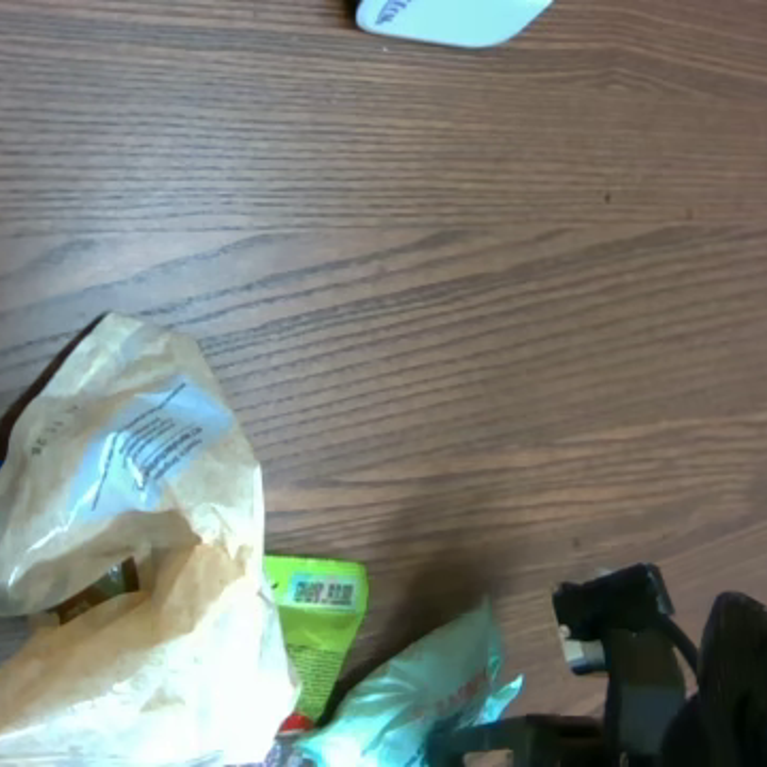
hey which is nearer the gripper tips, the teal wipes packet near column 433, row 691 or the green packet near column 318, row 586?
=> The green packet.
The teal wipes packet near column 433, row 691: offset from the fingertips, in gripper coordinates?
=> Right by 2.2 inches, down by 8.6 inches, forward by 6.8 inches.
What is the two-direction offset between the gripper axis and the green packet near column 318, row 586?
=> Left by 0.1 inches, down by 6.3 inches.
